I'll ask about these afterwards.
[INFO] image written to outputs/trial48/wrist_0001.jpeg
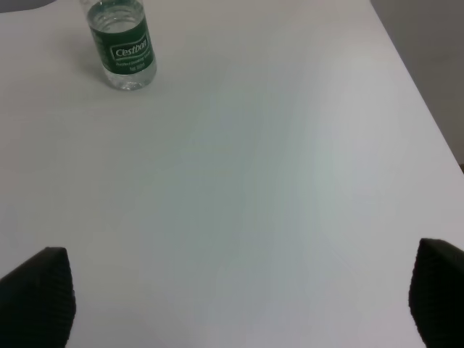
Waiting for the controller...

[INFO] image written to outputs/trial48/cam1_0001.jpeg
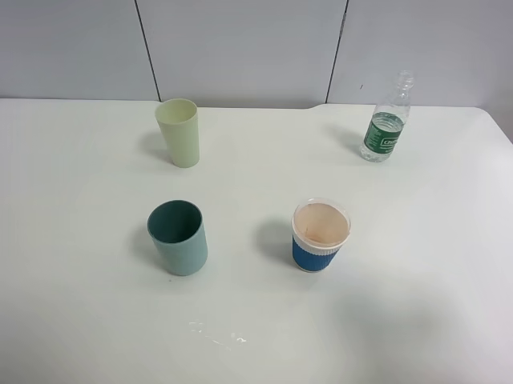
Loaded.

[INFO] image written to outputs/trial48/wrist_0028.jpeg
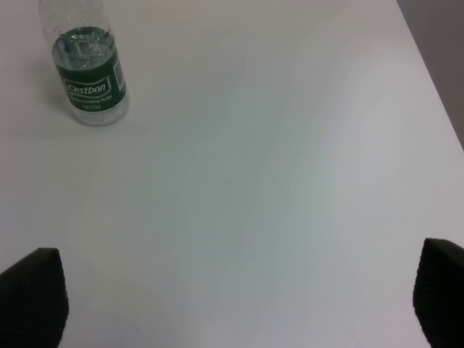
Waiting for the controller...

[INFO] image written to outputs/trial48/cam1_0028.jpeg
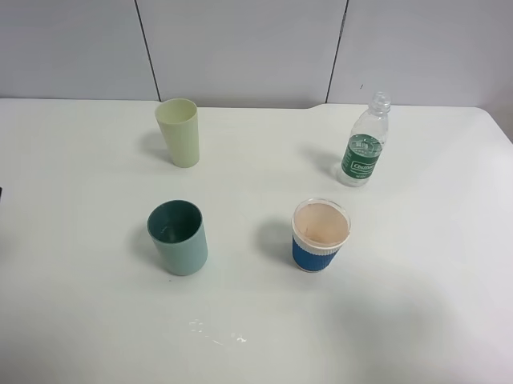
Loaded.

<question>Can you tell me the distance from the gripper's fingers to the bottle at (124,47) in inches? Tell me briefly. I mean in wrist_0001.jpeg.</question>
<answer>Straight-line range from the fingertips to the bottle at (124,47): 14.7in.</answer>
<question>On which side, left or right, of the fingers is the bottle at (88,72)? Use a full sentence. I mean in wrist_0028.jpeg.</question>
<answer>Measured against the claw, the bottle at (88,72) lies left.</answer>
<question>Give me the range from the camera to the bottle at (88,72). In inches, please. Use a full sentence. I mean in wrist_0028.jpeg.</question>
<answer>From where the picture was taken, the bottle at (88,72) is about 15.0in away.</answer>
